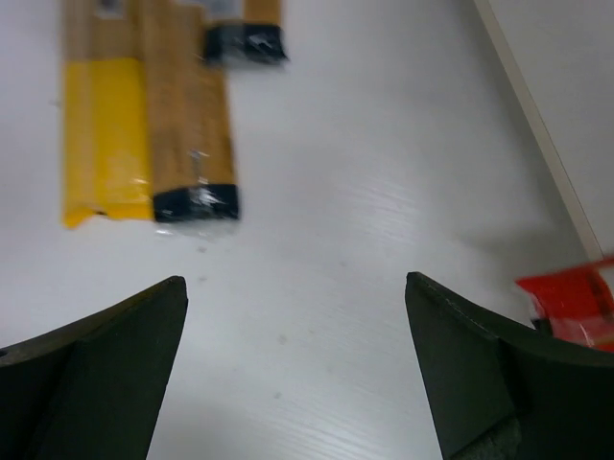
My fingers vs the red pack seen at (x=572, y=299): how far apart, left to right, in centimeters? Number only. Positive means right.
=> 16.5
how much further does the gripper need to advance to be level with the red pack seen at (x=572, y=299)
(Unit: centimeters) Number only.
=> 3.3
